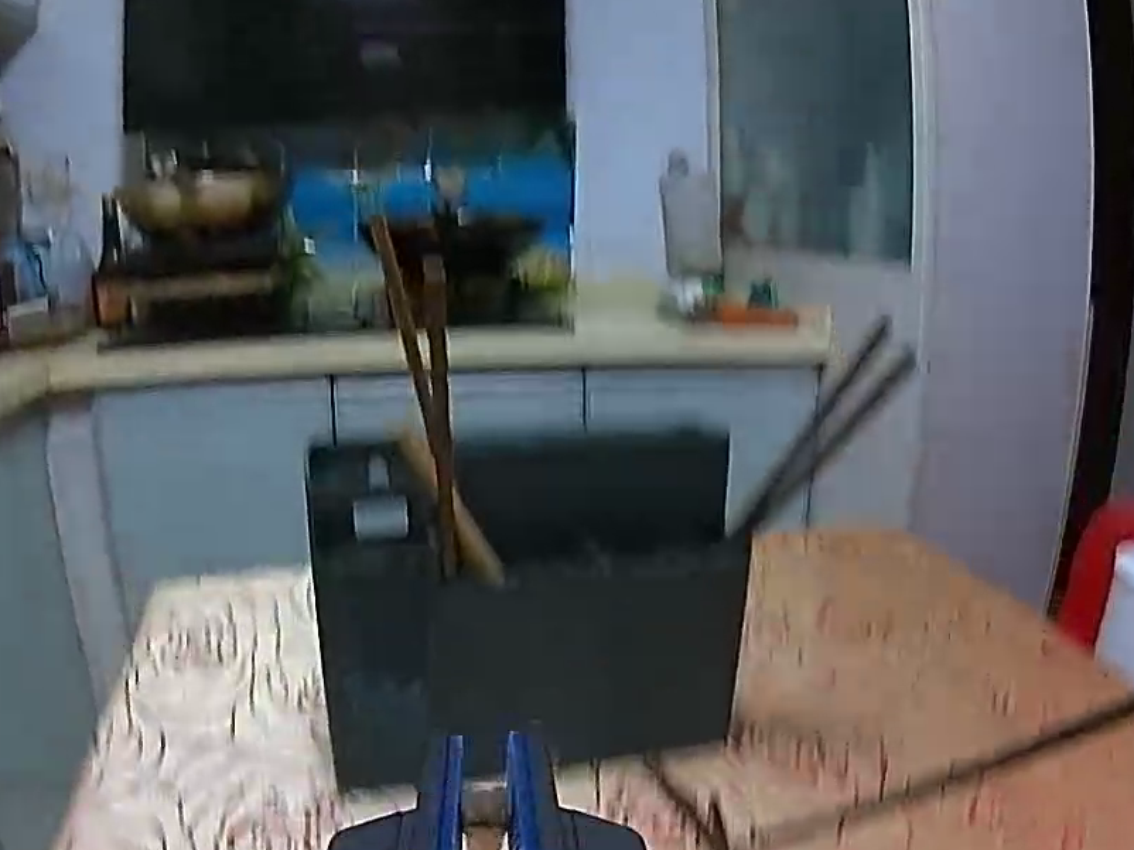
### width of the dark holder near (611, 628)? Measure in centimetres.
20.5 cm.

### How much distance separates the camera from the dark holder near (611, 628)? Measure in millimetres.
409 mm.

